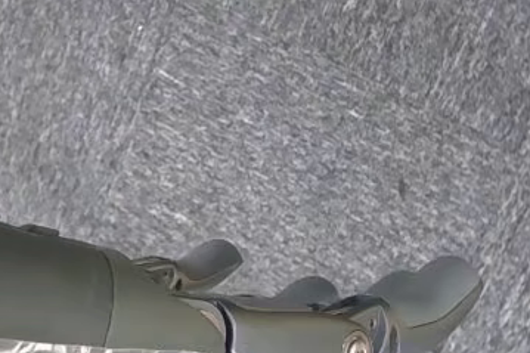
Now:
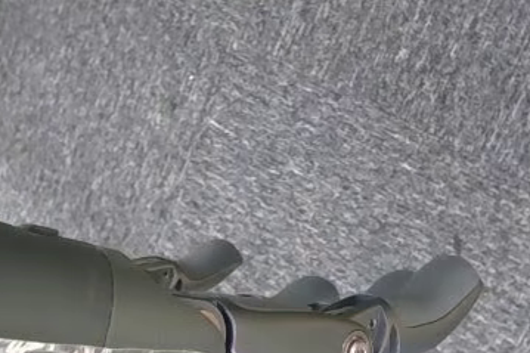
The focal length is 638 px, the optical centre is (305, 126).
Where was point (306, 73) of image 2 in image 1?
[256, 22]
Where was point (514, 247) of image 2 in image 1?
[455, 189]
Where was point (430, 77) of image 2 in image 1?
[377, 26]
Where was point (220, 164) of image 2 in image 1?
[170, 114]
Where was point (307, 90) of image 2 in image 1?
[257, 40]
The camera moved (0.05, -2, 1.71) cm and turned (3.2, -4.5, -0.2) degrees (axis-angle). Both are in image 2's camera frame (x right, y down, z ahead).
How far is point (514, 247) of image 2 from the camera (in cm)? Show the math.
Match in image 1: (455, 189)
Lens distortion: small
With the camera's turn undone = (455, 189) rotated by (-3.2, 4.5, 0.2) degrees = (510, 228)
Parallax in y = 228 - 247 = -19 px
Pixels from centre = 228 - 126 = 102 px
Depth = (focal length * move down - pixels from centre * move ahead) / parallax = (638 * (-2) - 102 * 1.71) / (-19) = (-1276 - 174.42) / (-19) = -1450.42 / (-19) = 76.3 cm
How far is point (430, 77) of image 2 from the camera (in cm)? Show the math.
Match in image 1: (377, 26)
Lens distortion: small
With the camera's turn undone = (377, 26) rotated by (-3.2, 4.5, 0.2) degrees = (428, 62)
Parallax in y = 62 - 77 = -15 px
Pixels from centre = 62 - 126 = -64 px
Depth = (focal length * move down - pixels from centre * move ahead) / parallax = (638 * (-2) - (-64) * 1.71) / (-15) = (-1276 - (-109.44)) / (-15) = -1166.56 / (-15) = 77.8 cm
